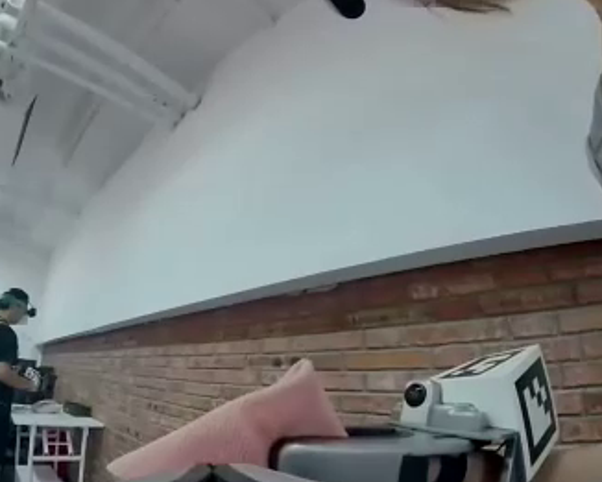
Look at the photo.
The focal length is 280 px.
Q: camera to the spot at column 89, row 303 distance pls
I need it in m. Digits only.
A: 1.737
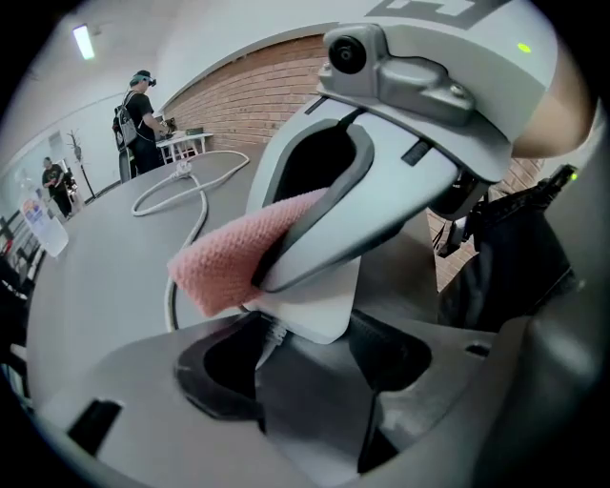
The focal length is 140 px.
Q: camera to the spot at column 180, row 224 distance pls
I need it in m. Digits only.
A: 0.171
